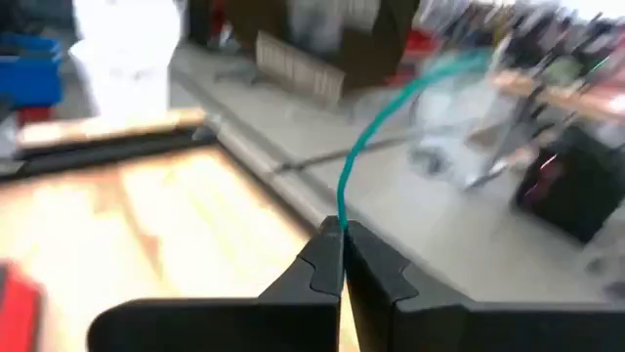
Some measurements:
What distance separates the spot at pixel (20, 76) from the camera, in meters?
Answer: 1.43
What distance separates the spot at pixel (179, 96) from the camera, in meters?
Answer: 2.85
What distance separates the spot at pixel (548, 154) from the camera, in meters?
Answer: 1.94
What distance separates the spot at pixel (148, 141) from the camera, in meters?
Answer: 0.56
